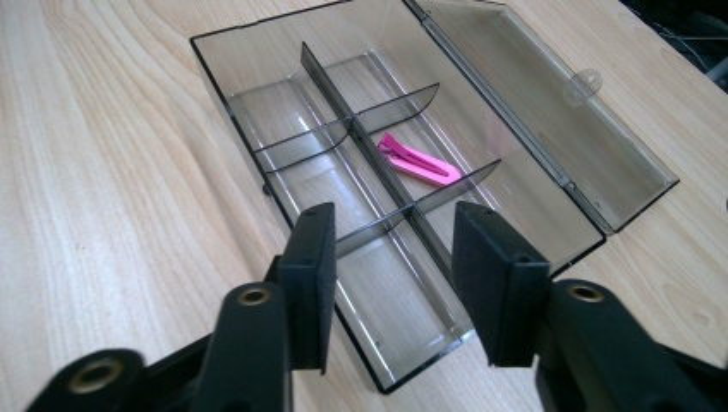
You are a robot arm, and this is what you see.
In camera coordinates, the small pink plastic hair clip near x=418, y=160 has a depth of 0.22 meters.
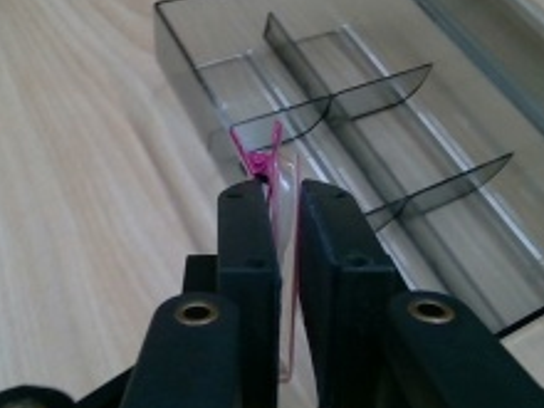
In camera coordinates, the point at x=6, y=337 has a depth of 0.19 meters.
